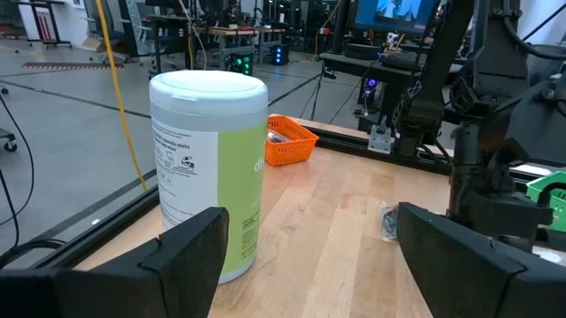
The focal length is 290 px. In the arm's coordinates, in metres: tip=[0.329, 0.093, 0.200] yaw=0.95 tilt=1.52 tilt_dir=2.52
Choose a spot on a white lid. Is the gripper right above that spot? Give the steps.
White lid: at (205, 93)
Spot straight below the gripper: below the picture
Gap right in the picture ≈ -0.076 m
Gap up in the picture ≈ 0.137 m
Picture right, in the arm's axes = (cos(yaw), sin(yaw)) = (cos(0.95), sin(0.95)) = (0.582, 0.813)
Picture up, in the arm's axes = (-sin(yaw), cos(yaw)) = (-0.813, 0.582)
Move = gap right × picture right + gap up × picture up = -0.076 × (0.582, 0.813) + 0.137 × (-0.813, 0.582) = (-0.156, 0.018) m
Goal = tip + move = (0.329, 0.093) + (-0.156, 0.018) = (0.173, 0.111) m
Distance to move = √((-0.156)² + 0.018²) = 0.157 m
Lined up (within 0.02 m)? 0.157 ≥ 0.02, so no
